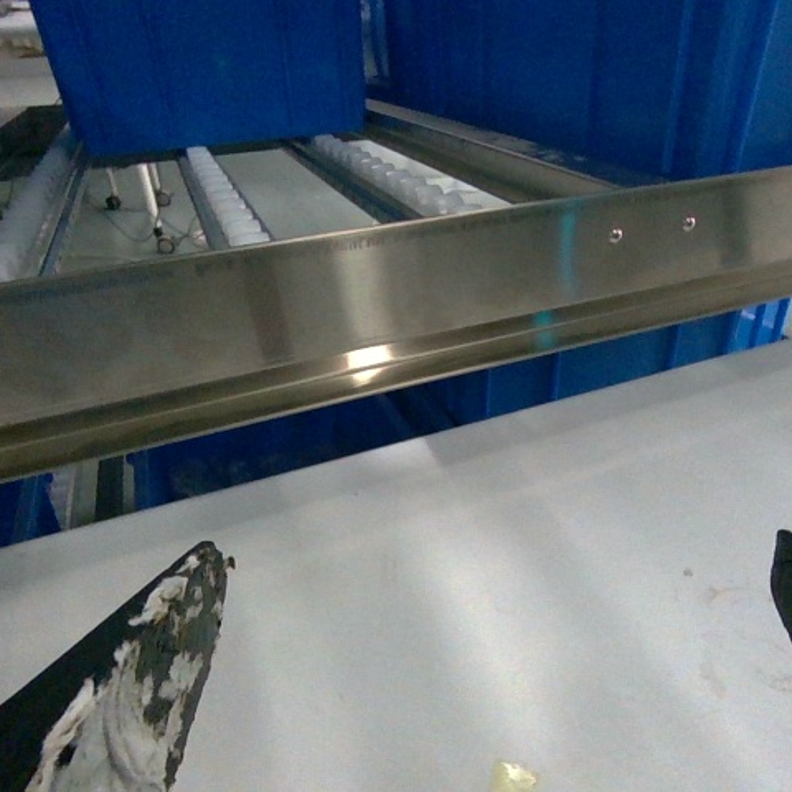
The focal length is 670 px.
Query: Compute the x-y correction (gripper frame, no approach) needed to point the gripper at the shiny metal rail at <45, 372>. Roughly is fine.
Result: 0.19 m to the left; 0.07 m down.
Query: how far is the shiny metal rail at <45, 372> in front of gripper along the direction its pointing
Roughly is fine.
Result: About 0.20 m.
